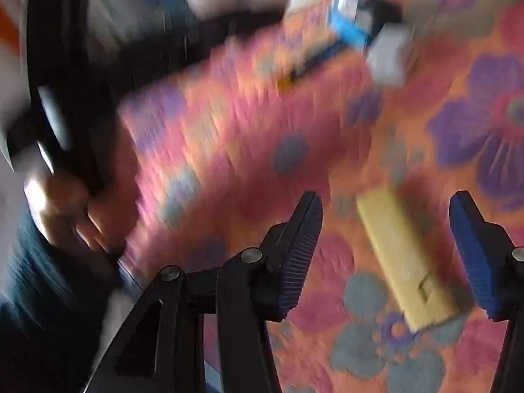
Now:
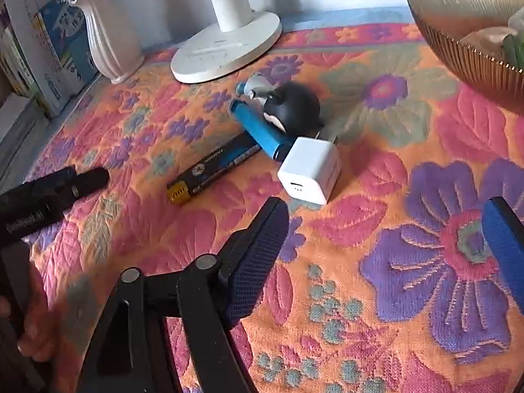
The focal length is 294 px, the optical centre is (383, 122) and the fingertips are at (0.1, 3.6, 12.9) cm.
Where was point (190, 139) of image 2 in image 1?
[291, 48]
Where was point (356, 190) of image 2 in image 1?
[428, 74]
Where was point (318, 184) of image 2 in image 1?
[396, 65]
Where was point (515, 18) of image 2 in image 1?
out of view
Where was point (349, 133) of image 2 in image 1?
[427, 31]
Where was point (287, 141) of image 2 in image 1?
[373, 42]
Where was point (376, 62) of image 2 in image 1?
out of view
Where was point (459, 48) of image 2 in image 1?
out of view
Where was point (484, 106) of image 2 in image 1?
out of view
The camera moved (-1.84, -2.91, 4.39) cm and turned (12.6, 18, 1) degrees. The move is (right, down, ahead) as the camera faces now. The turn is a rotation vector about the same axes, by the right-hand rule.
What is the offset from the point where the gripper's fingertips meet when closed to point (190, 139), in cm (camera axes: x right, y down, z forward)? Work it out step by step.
In image 1: (291, 48)
Lens distortion: too large to triangulate
Estimated depth ≈ 21.2 cm
Right of the camera ≈ -16.5 cm
Down from the camera ≈ 1.4 cm
From the fingertips = (right, down, depth) - fingertips = (-16.5, 1.4, 21.2) - (0.1, 3.6, 12.9) = (-16.6, -2.2, 8.3) cm
Would closing now pinch that exact spot? no
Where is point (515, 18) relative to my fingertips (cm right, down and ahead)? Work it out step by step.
In image 1: out of view, so can't triangulate
Estimated depth ≈ 27.0 cm
Right of the camera ≈ 13.8 cm
Down from the camera ≈ -10.8 cm
From the fingertips = (right, down, depth) - fingertips = (13.8, -10.8, 27.0) - (0.1, 3.6, 12.9) = (13.7, -14.4, 14.1) cm
Would closing now pinch that exact spot? no
